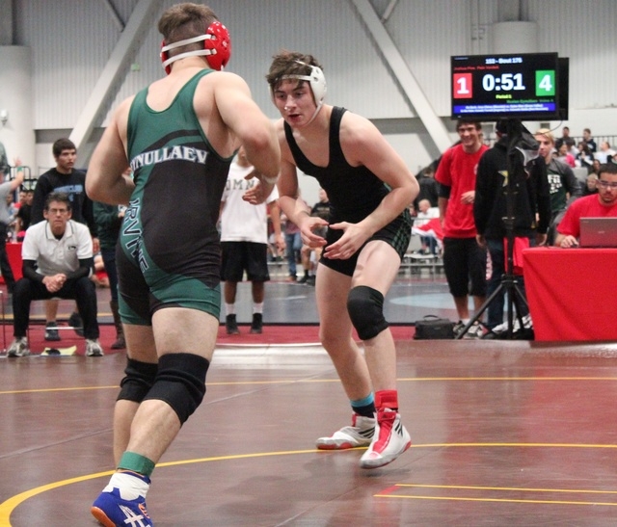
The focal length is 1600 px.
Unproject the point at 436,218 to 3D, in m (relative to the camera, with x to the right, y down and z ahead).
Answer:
(2.02, -0.72, 25.23)

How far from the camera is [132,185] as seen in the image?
4943mm

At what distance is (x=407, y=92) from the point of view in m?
34.4

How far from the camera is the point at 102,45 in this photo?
121ft

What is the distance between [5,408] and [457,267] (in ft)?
17.0

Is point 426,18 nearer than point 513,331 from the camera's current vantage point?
No

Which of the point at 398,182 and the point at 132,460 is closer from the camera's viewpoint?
the point at 132,460

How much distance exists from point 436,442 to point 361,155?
121 centimetres

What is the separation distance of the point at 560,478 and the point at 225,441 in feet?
5.53

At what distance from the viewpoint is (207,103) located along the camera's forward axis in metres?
4.53

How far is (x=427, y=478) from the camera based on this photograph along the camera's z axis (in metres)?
5.43

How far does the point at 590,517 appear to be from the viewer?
15.0 feet

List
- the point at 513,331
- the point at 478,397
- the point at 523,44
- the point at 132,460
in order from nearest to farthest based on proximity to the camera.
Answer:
the point at 132,460
the point at 478,397
the point at 513,331
the point at 523,44

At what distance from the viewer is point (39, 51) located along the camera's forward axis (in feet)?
123

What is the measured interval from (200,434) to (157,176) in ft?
7.81

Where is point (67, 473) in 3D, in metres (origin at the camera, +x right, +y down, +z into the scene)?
(-0.86, 0.75, 5.69)

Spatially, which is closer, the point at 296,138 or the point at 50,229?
the point at 296,138

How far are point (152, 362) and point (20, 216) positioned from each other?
17.8 metres

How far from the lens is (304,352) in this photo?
1098cm

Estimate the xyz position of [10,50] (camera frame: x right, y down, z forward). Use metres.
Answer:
(-6.85, -4.89, 36.64)

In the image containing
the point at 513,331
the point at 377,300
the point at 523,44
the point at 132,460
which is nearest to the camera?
the point at 132,460

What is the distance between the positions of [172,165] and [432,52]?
30.2 metres

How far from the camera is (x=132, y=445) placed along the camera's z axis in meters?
4.27
